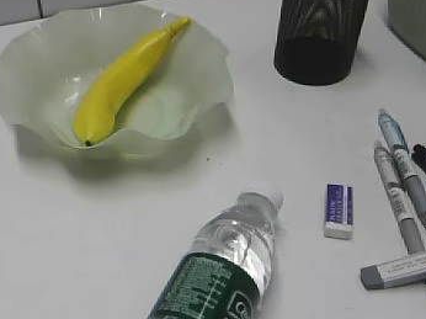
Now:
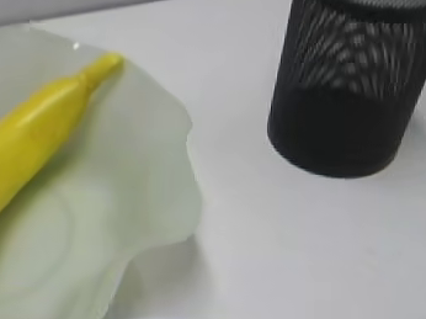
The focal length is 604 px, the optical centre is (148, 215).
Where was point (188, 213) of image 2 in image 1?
[227, 91]
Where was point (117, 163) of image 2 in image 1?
[187, 76]
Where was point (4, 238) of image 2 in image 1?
[128, 114]
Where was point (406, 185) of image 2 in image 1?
[352, 89]
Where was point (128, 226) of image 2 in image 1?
[195, 104]
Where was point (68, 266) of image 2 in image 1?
[164, 125]
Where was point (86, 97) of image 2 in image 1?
[170, 41]
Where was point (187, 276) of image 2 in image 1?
[226, 131]
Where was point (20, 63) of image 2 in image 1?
[131, 24]
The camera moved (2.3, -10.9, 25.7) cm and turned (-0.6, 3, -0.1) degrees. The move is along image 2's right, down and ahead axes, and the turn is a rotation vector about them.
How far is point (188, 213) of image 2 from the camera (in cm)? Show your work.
In image 1: (227, 91)
Lens distortion: small
Corrected for the turn = (227, 91) rotated by (0.6, -3, 0.1) degrees = (195, 85)
Disparity in y = 85 − 213 = -128 px
Pixels from centre = 85 − 215 = -130 px
Depth = (focal length × move down − pixels from centre × move ahead) / disparity = (604 × (-10.9) − (-130) × 25.7) / (-128) = (-6583.6 − (-3341)) / (-128) = -3242.6 / (-128) = 25.3 cm
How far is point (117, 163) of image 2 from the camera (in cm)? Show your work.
In image 1: (187, 76)
Lens distortion: small
Corrected for the turn = (187, 76) rotated by (0.6, -3, 0.1) degrees = (156, 70)
Disparity in y = 70 − 163 = -93 px
Pixels from centre = 70 − 215 = -145 px
Depth = (focal length × move down − pixels from centre × move ahead) / disparity = (604 × (-10.9) − (-145) × 25.7) / (-93) = (-6583.6 − (-3726.5)) / (-93) = -2857.1 / (-93) = 30.7 cm
